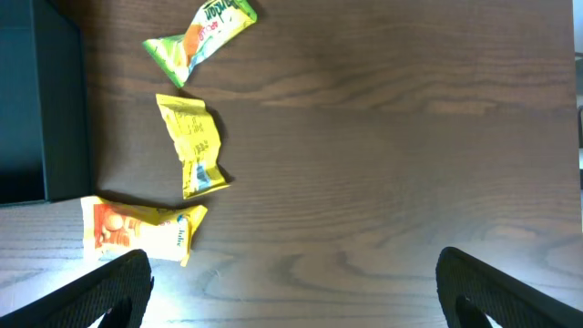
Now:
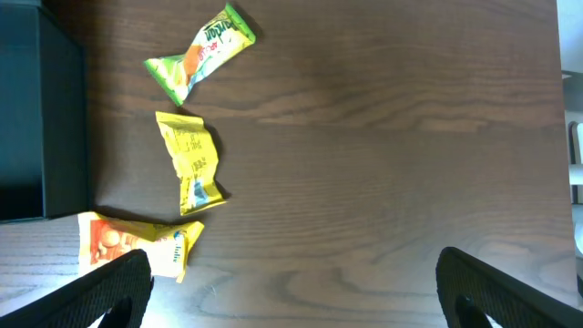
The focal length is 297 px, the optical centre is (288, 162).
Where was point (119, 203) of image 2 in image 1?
[122, 187]
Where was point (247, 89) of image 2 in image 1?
[249, 71]
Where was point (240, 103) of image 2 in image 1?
[241, 85]
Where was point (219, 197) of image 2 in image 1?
[222, 180]
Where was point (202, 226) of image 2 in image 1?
[205, 210]
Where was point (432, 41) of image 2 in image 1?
[439, 20]
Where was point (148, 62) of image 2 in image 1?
[148, 43]
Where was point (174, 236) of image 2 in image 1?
[177, 220]
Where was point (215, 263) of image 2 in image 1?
[219, 247]
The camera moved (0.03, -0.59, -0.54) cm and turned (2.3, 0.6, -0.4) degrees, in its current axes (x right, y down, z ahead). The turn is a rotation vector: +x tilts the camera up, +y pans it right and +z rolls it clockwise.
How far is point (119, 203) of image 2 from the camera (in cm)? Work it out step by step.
Same point in image 1: (122, 187)
Lens distortion: small
Without the rotation = (122, 187) rotated by (-2.3, -0.6, 0.4) degrees = (117, 198)
Disparity in y = 198 - 203 = -5 px, too small to triangulate
Estimated depth ≈ 32.1 cm
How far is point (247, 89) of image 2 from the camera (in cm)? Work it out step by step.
Same point in image 1: (249, 71)
Lens distortion: small
Without the rotation = (249, 71) rotated by (-2.3, -0.6, 0.4) degrees = (247, 83)
Disparity in y = 83 - 89 = -6 px, too small to triangulate
Estimated depth ≈ 36.2 cm
